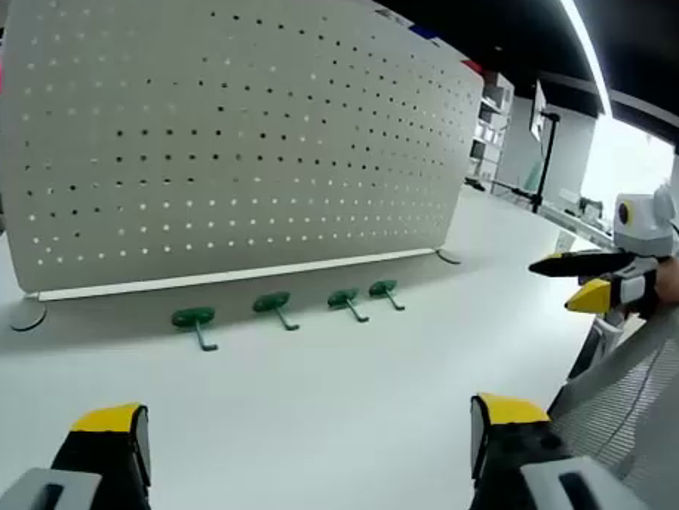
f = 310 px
**Question:** How far is the upright pegboard at [230, 120] from where the picture was taken? Tell me briefly.
**Answer:** Roughly 294 millimeters.

**Question:** The point at [227, 126] — depth? Tell me briefly.
**Answer:** Looks like 295 millimeters.

**Question:** In this picture, how far from the camera is the point at [510, 148]? Tell me briefly.
**Answer:** 4453 millimeters from the camera.

**Question:** Say the depth of the point at [236, 20]. Tell me briefly.
**Answer:** Close to 244 millimeters.

**Question:** Distance of the point at [366, 430] from camera < 89 millimeters? (yes/no)
**Answer:** No.

**Question:** Please compute the straight-line distance between the upright pegboard at [230, 120] and the point at [227, 126]. Tell me briefly.
**Answer:** Around 7 millimeters, point to point.

